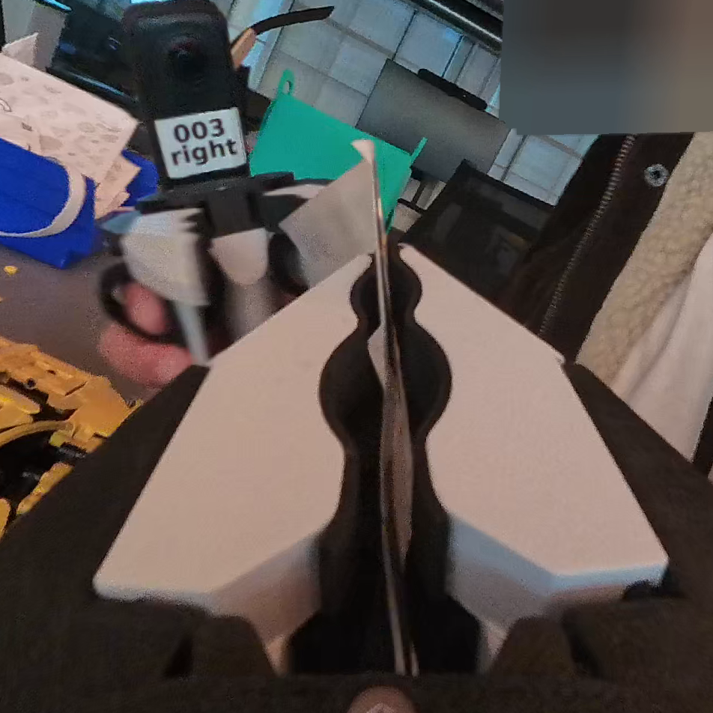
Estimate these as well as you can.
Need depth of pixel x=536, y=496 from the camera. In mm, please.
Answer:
The depth is 75 mm.
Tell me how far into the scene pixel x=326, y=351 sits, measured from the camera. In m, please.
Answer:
I'd estimate 0.098 m.
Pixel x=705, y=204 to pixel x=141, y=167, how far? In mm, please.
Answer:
It's about 675 mm.
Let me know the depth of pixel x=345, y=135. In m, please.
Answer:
About 1.480 m.
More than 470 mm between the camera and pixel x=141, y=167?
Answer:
yes
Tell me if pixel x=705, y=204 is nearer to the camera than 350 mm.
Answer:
yes
